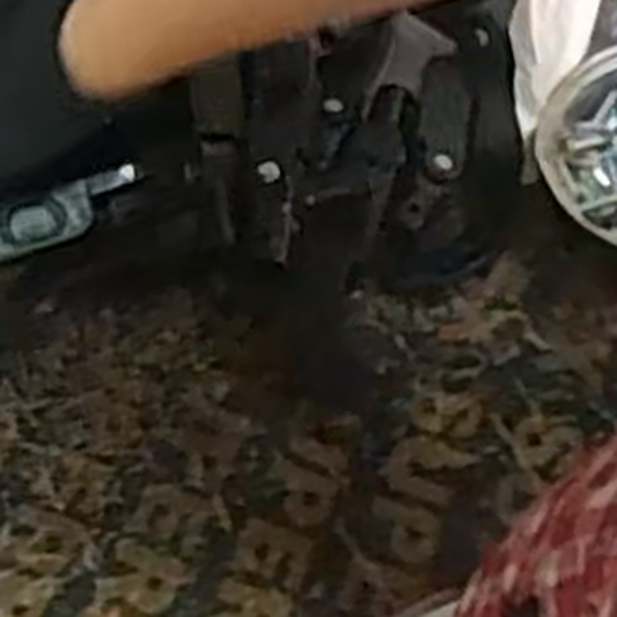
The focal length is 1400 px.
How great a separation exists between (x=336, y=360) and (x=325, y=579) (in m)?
0.10

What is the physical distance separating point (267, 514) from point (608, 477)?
0.634ft

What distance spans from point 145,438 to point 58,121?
0.18 meters

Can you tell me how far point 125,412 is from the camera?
1.968 feet

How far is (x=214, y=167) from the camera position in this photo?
23.53 inches

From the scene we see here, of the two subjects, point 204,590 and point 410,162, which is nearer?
point 204,590

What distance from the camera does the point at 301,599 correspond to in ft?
1.82

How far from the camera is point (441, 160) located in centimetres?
66.1

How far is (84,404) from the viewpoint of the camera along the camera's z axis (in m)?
0.60

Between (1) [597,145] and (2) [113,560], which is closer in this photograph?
(2) [113,560]

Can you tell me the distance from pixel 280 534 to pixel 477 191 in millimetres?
193

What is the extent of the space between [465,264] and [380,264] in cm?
3.9

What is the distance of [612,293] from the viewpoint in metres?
0.65

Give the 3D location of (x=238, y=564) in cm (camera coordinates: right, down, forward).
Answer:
(-2.8, 10.3, 56.1)

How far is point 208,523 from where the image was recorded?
1.873 ft

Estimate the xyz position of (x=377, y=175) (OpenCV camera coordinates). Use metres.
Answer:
(0.031, -0.061, 0.652)

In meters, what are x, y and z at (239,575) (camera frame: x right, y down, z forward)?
(-0.028, 0.107, 0.559)

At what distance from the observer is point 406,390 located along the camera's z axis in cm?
61.3

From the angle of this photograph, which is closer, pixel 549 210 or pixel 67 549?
pixel 67 549

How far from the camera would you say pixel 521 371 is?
2.040 ft

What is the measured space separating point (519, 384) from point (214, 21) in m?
0.23
